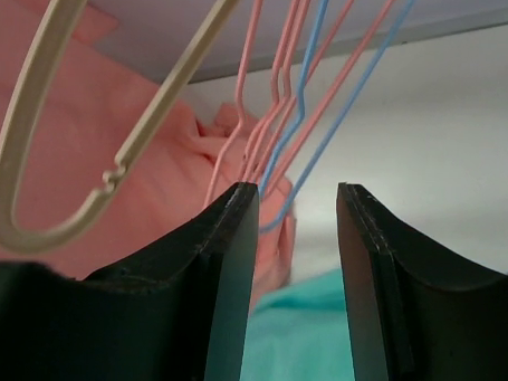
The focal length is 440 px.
Q1. Given the gripper's current pointing direction, how far ahead of the fingertips is the shirt at (290, 357)?
A1. 4.5 cm from the fingertips.

Q2. Need the left-right offset of the shirt at (290, 357) wrt the fingertips.
A2. Estimate: 0.6 cm left.

